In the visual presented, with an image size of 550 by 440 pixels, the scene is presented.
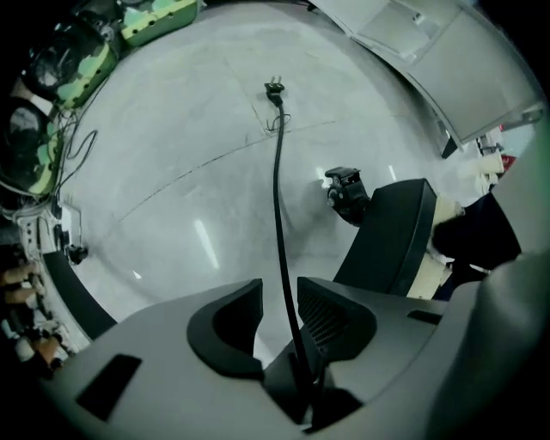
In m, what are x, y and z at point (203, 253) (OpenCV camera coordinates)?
(-0.089, 0.046, 0.144)

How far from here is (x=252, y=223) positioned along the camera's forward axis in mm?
153

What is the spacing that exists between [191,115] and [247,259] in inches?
8.80

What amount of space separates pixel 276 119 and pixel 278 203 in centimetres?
12.2

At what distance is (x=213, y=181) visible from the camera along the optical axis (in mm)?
148

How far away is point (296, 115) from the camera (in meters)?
0.164

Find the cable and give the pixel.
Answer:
(276, 182)

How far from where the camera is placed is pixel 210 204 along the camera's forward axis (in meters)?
0.147

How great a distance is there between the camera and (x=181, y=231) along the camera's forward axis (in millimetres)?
141

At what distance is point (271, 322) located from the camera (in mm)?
151

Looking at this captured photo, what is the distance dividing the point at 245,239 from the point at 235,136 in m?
0.136

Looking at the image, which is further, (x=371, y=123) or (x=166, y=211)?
(x=371, y=123)

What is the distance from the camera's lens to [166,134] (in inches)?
5.45

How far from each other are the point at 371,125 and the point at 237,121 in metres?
0.245

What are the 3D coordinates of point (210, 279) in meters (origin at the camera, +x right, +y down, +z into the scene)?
(-0.083, 0.080, 0.145)

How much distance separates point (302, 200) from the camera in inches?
6.36
